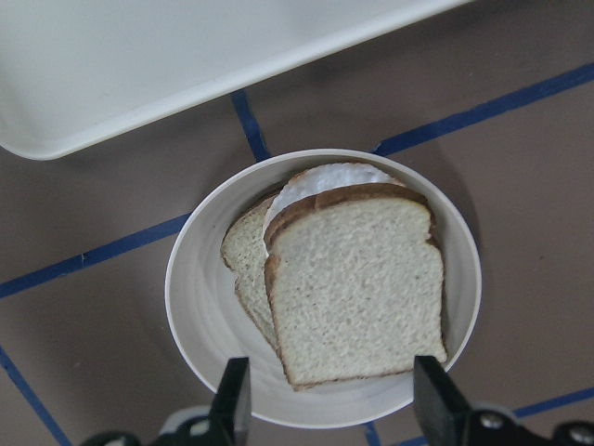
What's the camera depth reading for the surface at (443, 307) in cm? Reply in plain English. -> Along the camera's viewing axis, the surface at (443, 307) is 27.7 cm out.
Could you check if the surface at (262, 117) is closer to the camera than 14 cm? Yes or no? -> no
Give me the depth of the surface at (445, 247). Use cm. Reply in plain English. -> Relative to the camera, the surface at (445, 247) sits at a depth of 27.2 cm.
